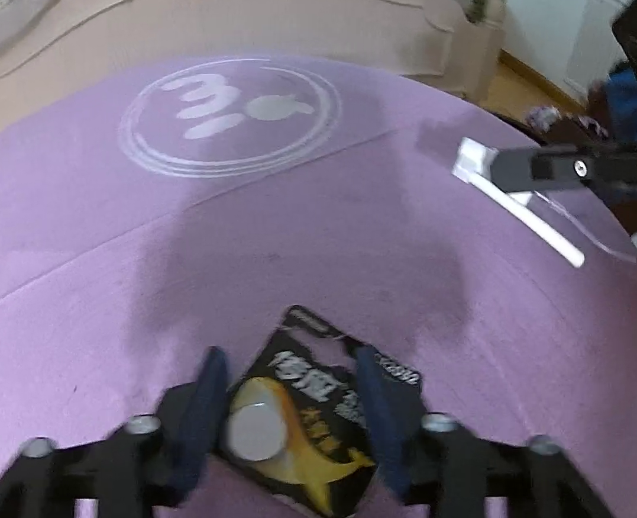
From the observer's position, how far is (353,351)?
12.7cm

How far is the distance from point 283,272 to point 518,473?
0.114 m

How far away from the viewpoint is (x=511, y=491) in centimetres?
6.3

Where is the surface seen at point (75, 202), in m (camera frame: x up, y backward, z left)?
(0.032, -0.167, 0.134)

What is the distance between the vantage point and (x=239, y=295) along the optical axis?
5.56 inches

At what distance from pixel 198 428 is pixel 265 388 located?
0.119ft

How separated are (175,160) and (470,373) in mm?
185

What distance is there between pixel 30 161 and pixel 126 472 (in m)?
0.235

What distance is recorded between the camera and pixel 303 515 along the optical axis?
0.092 meters

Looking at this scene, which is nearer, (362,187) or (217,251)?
(217,251)

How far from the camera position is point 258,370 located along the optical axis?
0.392 feet

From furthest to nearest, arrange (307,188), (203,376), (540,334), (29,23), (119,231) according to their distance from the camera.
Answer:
(29,23) → (307,188) → (119,231) → (540,334) → (203,376)

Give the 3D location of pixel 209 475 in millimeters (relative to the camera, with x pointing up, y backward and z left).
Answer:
(-69, -98, 34)

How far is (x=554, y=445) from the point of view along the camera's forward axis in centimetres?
6.5

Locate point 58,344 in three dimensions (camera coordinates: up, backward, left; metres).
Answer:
(-0.035, -0.117, 0.105)

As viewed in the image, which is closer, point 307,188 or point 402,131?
point 307,188

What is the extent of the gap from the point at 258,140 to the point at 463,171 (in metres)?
0.120

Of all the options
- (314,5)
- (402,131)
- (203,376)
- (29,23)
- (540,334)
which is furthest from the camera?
(314,5)

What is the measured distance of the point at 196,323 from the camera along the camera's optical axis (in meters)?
0.132

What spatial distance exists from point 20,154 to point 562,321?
35.1 cm

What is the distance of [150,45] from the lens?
720mm

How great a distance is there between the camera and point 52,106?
23.2 cm

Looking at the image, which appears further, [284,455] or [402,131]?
[402,131]
